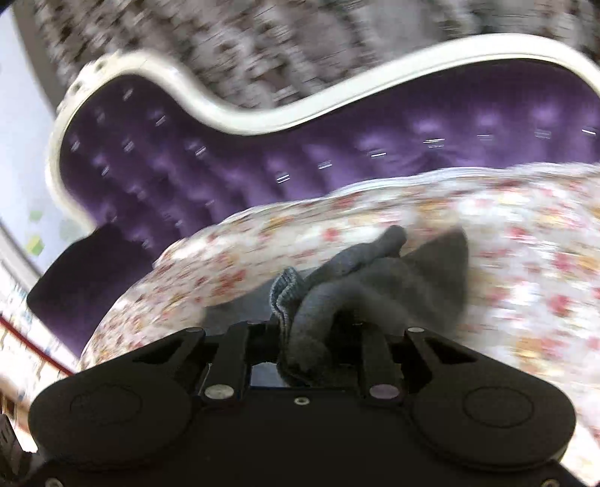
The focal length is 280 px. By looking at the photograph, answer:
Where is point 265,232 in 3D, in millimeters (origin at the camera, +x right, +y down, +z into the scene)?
(-58, -22, 430)

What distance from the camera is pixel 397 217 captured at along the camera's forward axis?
33.1cm

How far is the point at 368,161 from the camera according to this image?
41.3 centimetres

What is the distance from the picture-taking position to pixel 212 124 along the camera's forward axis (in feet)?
1.640

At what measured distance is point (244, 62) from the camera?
0.405 metres

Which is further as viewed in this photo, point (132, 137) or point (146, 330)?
point (132, 137)

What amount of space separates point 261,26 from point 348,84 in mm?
193

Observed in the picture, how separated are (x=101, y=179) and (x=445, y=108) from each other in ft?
2.303

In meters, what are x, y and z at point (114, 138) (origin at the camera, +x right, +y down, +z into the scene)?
(-0.425, -0.245, 0.493)

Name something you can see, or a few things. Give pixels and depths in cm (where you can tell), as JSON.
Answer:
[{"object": "grey garment", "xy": [356, 296]}, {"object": "floral cover", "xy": [525, 244], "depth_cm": 22.0}]

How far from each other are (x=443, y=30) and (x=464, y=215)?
0.263 m

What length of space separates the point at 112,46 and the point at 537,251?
0.895 m

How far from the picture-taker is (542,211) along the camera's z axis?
231mm

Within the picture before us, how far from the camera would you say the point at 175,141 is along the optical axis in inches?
20.13

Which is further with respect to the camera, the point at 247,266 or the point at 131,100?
the point at 131,100

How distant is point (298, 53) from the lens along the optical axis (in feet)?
1.327

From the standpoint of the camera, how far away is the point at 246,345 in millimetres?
81

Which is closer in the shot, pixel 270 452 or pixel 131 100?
pixel 270 452
